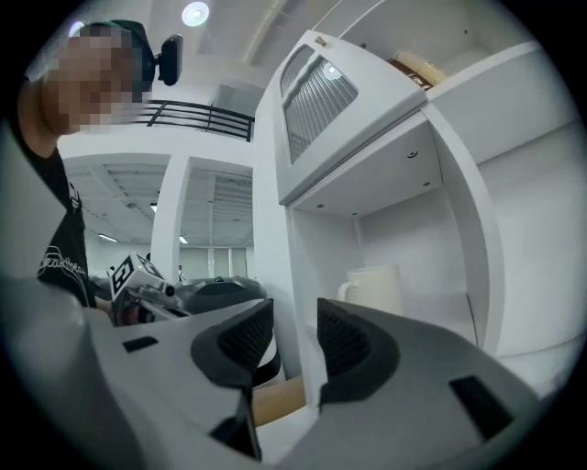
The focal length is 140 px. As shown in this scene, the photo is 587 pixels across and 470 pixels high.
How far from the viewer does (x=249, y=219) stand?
3.73 meters

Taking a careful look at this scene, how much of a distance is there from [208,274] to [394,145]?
20.249 ft

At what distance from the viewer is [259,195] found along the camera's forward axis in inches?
51.91

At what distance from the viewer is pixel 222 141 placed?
4.760 ft

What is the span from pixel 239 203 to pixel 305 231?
2907 millimetres

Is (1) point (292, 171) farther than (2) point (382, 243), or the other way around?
(2) point (382, 243)

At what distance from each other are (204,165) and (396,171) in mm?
1871

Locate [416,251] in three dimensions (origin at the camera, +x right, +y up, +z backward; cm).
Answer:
(28.7, -4.4, -26.0)

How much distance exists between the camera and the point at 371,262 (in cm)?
36.3

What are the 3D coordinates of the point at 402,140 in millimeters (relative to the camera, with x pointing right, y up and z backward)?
(121, 104, -115)

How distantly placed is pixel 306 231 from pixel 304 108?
267 millimetres

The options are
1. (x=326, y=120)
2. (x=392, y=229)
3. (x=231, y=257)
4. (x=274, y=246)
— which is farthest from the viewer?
(x=231, y=257)

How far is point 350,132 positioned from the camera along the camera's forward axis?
0.469 ft

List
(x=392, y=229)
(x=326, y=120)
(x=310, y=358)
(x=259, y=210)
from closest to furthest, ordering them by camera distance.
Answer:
(x=326, y=120)
(x=310, y=358)
(x=392, y=229)
(x=259, y=210)

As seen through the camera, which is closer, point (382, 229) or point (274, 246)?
point (382, 229)

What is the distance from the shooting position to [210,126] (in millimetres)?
1697

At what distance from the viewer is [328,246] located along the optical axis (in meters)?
0.32

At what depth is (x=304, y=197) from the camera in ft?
0.84

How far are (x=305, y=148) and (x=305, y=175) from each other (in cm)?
6.0

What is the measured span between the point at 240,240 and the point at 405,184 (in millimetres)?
5352

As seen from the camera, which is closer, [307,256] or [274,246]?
[307,256]

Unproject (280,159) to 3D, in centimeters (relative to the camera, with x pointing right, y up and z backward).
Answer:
(-3.3, 17.6, -30.7)

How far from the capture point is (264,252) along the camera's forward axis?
1.11 m
